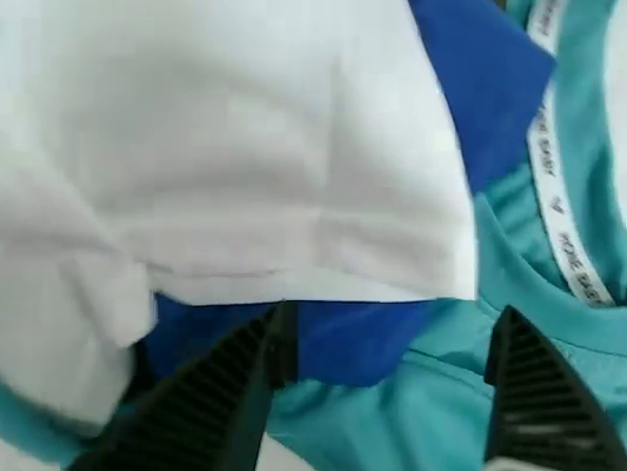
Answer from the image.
(1) Depth estimate for the teal shirt located at (433, 438), please. (Unit: centimeters) Just the number.
Solution: 18.2
(2) In this picture, how far from the camera is the white shirt located at (184, 126), in centimeters? Just the number.
Solution: 14.7
(3) The point at (317, 279) closer than 9 centimeters to the lens? Answer yes or no.
Solution: no
(4) Give me the depth of the blue shirt located at (465, 67). (Unit: centimeters) Just the number.
Solution: 15.1
(5) Estimate the camera's range to the point at (425, 233). (Unit: centimeters) Just the number.
Solution: 14.5
